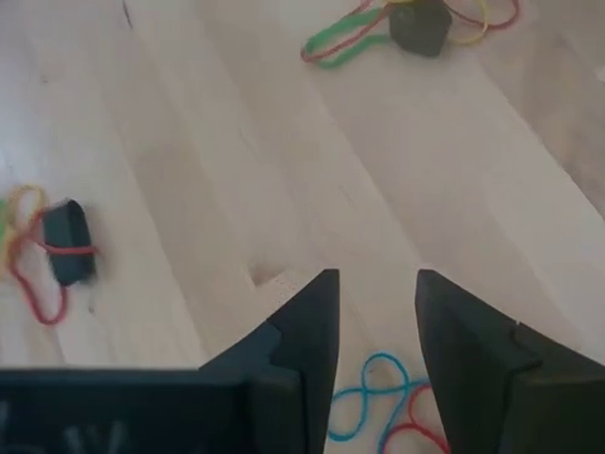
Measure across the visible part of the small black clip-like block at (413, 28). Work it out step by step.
Real span ≈ 3.6 cm
Opposite edges: (390, 28), (449, 28)
Span in the image = 449 − 390 = 59 px
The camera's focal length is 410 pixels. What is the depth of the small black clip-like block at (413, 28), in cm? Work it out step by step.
Distance from the camera = focal length × real span ÷ span in the image = 410 × 3.6 ÷ 59 = 25.0 cm
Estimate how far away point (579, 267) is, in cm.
21.3
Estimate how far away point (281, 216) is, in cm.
25.8
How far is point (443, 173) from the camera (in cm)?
24.1
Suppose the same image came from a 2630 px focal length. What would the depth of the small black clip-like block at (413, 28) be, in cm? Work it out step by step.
Distance from the camera = focal length × real span ÷ span in the image = 2630 × 3.6 ÷ 59 = 160.5 cm
